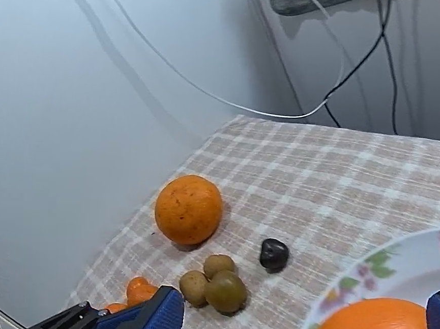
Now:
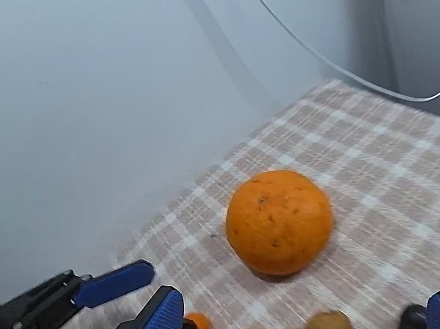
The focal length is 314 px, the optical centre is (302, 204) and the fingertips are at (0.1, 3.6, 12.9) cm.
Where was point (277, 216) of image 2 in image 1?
[181, 199]
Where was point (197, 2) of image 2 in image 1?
[129, 72]
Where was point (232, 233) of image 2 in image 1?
[158, 218]
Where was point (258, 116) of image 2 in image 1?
[185, 150]
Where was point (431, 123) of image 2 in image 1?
[300, 129]
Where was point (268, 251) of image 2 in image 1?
[178, 223]
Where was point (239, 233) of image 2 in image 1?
[161, 216]
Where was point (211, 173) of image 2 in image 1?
[152, 195]
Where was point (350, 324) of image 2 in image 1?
[234, 264]
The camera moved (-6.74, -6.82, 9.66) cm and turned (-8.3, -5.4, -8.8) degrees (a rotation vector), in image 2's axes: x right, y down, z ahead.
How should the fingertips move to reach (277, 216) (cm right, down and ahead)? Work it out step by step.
Match in image 1: (181, 199)
Lens distortion: small
Corrected for the turn = (181, 199) rotated by (8.3, 5.4, 8.8) degrees = (218, 138)
Parallax in y = 138 − 216 = -78 px
Pixels from centre = 138 − 204 = -66 px
Depth = (focal length × move down − pixels from centre × move ahead) / parallax = (314 × (-6.82) − (-66) × 9.66) / (-78) = (-2141.48 − (-637.56)) / (-78) = -1503.92 / (-78) = 19.3 cm
Right of the camera = (x − centre x) × depth / focal length = (277 − 302) × 19.3 / 314 = -1.5 cm
Down from the camera = (y − centre y) × depth / focal length = (216 − 204) × 19.3 / 314 = 0.7 cm
Offset = (right, down, depth) − fingertips = (-1.5, 0.7, 19.3) − (0.1, 3.6, 12.9) = (-1.6, -2.9, 6.4) cm
Is that point where the fingertips would close? no
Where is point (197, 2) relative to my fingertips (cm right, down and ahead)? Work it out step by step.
Match in image 1: (129, 72)
Lens distortion: too large to triangulate
Depth ≈ 23.4 cm
Right of the camera ≈ -9.8 cm
Down from the camera ≈ -18.7 cm
Offset = (right, down, depth) − fingertips = (-9.8, -18.7, 23.4) − (0.1, 3.6, 12.9) = (-9.9, -22.3, 10.5) cm
Is that point where the fingertips would close? no
